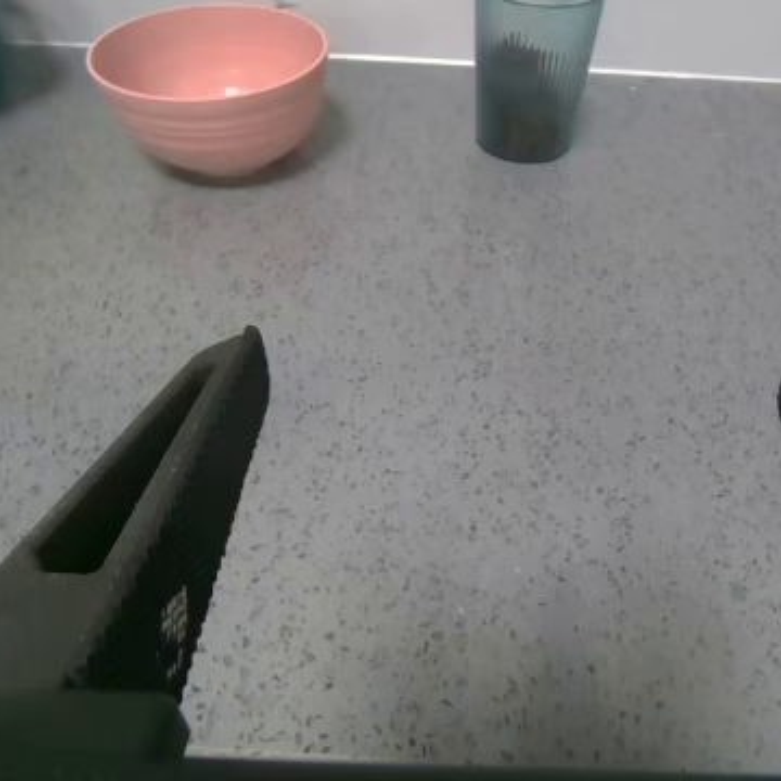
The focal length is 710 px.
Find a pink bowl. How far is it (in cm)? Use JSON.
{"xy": [205, 72], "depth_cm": 50.4}
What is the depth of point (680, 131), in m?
0.549
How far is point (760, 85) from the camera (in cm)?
61.2
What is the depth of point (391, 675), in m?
0.258
